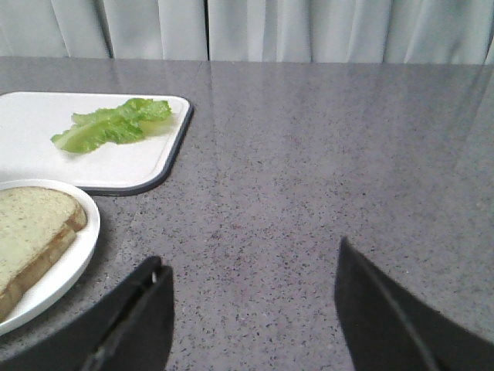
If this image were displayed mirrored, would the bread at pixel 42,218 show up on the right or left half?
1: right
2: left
1
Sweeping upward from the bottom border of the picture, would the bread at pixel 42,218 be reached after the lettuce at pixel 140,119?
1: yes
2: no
2
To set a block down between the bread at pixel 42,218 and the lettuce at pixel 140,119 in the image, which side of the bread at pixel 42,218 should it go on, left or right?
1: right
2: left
1
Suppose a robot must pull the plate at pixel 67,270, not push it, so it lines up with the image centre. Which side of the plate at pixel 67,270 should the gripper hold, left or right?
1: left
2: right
2
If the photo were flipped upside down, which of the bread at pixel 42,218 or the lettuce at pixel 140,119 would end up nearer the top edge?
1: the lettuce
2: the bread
2
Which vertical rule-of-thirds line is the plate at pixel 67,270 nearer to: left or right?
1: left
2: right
1
